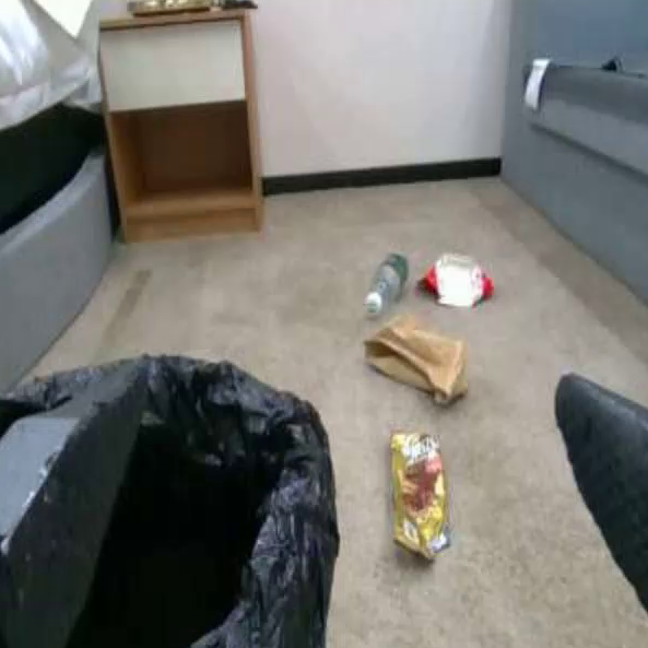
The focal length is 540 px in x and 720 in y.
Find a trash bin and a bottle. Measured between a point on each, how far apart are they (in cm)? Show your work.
Trash bin: pixel (158, 580), depth ≈ 41.3 cm
Bottle: pixel (392, 272), depth ≈ 111.4 cm
Offset across the image ≈ 41.3 cm
Depth offset = 111.4 - 41.3 = 70.1 cm
Distance = √(offset across the image² + depth offset²) = √(41.3² + 70.1²) = 81.4 cm
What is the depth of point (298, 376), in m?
0.93
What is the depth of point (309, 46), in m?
1.69
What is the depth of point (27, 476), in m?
0.09
